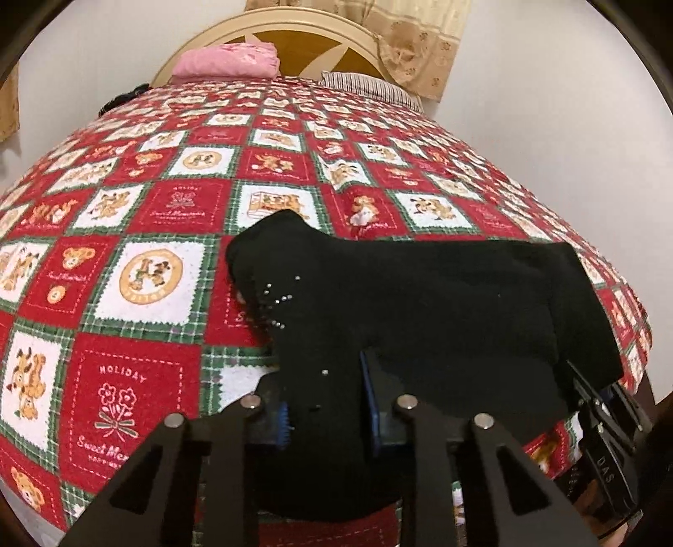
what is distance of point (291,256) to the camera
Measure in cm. ~14.5 centimeters
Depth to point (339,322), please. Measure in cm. ~12.7 centimeters
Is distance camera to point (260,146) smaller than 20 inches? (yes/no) Yes
